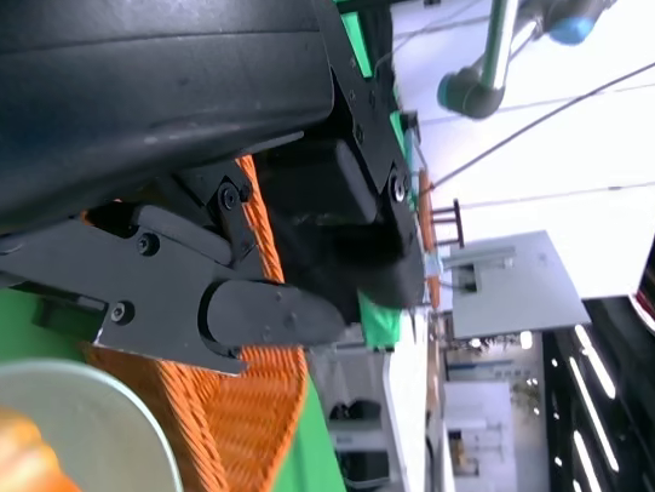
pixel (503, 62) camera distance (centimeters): 124.3
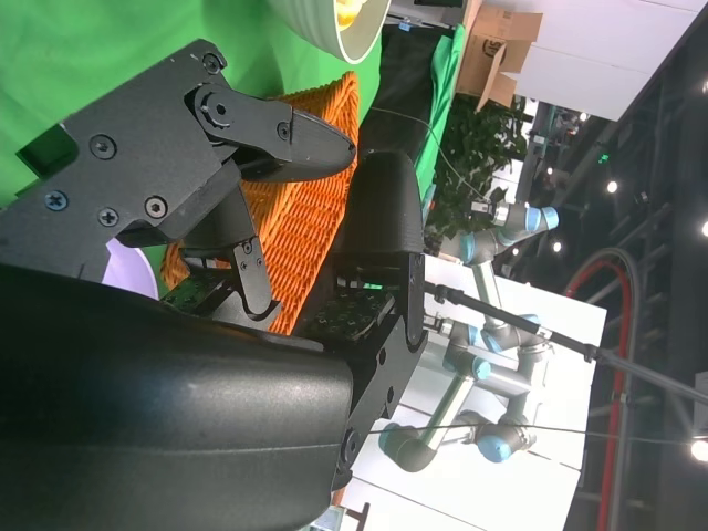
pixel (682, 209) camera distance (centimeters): 342.2
